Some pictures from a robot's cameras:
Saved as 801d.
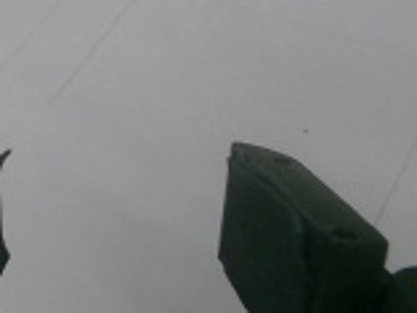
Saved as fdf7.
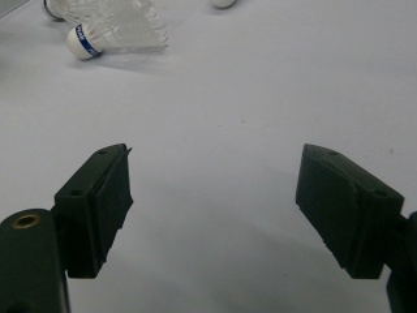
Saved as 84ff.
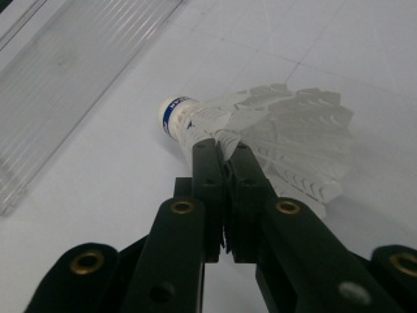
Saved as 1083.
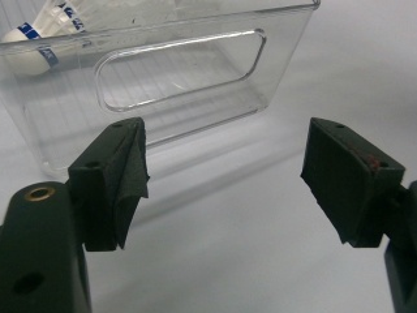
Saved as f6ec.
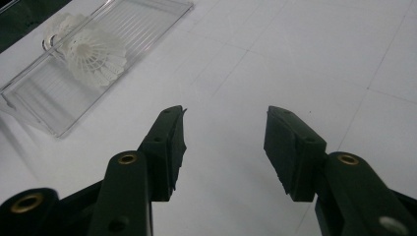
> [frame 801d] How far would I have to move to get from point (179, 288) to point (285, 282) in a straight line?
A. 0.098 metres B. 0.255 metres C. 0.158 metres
A. 0.098 metres
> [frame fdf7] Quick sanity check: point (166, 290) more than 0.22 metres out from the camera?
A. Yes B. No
B. No
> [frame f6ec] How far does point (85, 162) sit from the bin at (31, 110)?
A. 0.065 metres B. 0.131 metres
B. 0.131 metres
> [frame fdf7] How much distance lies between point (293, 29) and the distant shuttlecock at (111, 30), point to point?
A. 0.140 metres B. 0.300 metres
A. 0.140 metres
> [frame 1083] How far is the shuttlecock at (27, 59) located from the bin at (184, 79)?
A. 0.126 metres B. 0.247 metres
A. 0.126 metres
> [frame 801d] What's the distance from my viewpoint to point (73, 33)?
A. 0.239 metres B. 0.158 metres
A. 0.239 metres
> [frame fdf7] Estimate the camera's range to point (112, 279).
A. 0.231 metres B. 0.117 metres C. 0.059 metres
B. 0.117 metres
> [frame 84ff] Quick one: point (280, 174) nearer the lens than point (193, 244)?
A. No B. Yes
A. No
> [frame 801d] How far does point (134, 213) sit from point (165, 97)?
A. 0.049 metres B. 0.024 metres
A. 0.049 metres
